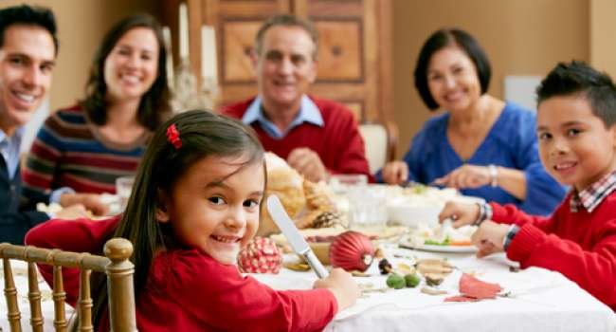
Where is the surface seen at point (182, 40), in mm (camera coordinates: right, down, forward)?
(-549, -549, 3666)

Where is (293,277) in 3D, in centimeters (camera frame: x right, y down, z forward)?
(-2, 19, 139)

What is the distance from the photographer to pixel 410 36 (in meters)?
4.85

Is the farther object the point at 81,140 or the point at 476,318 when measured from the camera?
the point at 81,140

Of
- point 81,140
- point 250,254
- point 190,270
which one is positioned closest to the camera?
point 190,270

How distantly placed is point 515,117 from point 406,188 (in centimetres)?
57

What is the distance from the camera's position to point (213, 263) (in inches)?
42.6

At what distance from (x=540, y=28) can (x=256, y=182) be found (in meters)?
3.70

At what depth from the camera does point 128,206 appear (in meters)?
1.13

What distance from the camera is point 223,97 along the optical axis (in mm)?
4191

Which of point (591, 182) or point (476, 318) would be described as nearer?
point (476, 318)

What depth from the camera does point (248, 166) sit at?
3.69 ft

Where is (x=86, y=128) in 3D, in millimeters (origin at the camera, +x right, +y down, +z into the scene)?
(-705, -119, 2670)

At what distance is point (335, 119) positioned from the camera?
3.03 meters

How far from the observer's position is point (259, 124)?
3.02m

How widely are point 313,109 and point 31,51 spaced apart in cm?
112

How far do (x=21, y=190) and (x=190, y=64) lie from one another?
1.80 m

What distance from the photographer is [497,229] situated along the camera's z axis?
1515 mm

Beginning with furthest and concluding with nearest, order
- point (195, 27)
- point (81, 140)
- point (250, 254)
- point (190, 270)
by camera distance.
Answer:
1. point (195, 27)
2. point (81, 140)
3. point (250, 254)
4. point (190, 270)

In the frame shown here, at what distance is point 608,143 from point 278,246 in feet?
2.21

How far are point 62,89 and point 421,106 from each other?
2010 millimetres

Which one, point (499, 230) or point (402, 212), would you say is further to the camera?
point (402, 212)

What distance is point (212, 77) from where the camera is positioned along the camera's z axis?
3.32 m
